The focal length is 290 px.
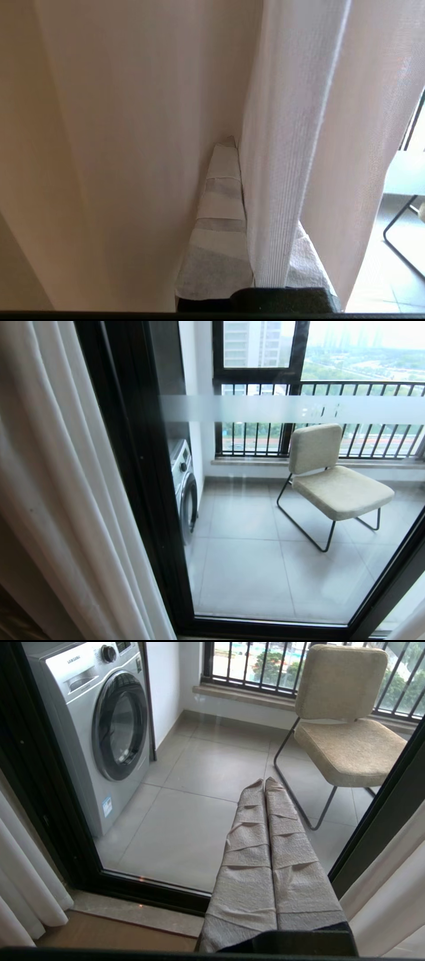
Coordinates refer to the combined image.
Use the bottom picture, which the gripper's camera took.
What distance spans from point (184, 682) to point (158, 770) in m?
0.611

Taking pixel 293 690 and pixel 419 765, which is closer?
pixel 419 765

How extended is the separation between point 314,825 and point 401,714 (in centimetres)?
99.3

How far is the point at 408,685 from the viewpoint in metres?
1.621

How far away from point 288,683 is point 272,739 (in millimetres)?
372

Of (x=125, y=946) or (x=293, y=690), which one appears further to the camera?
(x=293, y=690)

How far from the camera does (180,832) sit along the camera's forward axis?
1474mm

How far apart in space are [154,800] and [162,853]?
1.120 feet

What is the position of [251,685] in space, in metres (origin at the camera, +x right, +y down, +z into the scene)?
(0.261, -0.763, 1.865)

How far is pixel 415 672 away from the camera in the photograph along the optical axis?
1.575 metres

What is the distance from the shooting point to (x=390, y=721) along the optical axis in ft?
5.679

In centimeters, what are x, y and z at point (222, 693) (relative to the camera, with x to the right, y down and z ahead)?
(6.8, -70.4, 185.9)

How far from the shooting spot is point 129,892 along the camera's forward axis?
49.91 inches

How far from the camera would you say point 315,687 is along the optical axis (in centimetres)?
147.0

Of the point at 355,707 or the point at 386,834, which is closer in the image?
the point at 386,834

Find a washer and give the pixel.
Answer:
(101, 726)

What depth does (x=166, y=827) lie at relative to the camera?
4.913ft

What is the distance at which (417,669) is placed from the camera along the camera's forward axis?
156.3 centimetres
